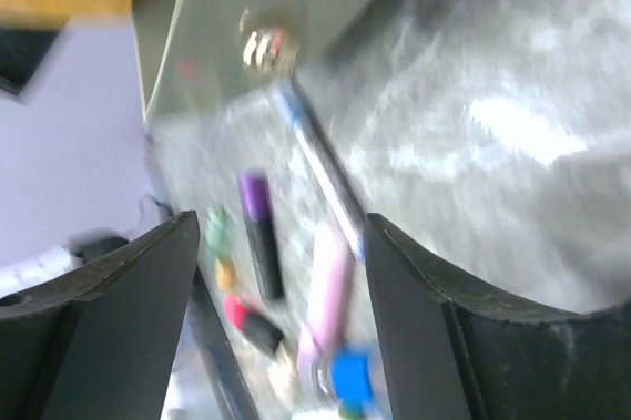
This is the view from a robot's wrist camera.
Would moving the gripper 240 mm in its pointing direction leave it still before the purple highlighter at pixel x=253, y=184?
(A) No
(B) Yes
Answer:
A
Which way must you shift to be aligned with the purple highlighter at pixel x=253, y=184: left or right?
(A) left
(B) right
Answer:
A
